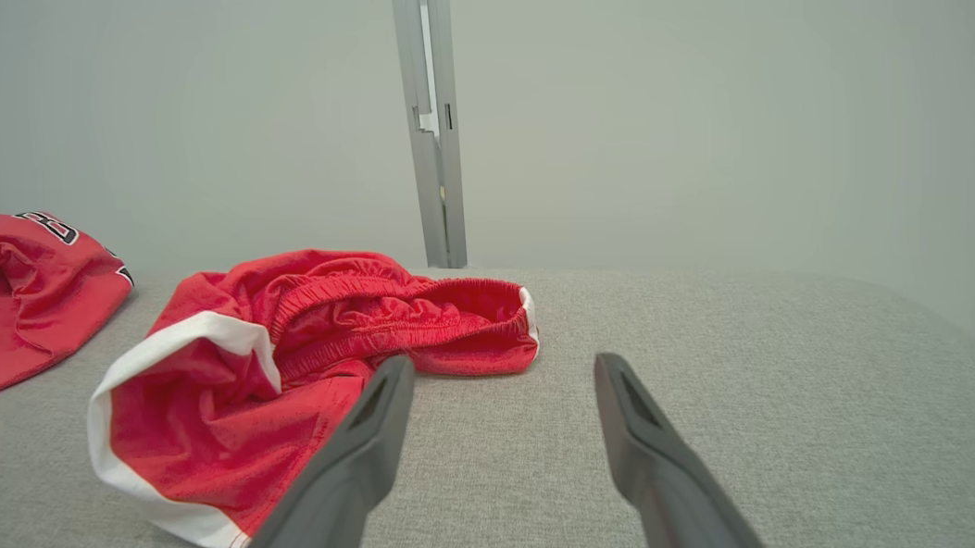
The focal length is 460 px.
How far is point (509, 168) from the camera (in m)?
0.721
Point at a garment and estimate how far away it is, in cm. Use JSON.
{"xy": [225, 399], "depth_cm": 23.1}
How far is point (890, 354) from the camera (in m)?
0.327
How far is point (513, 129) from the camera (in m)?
0.691
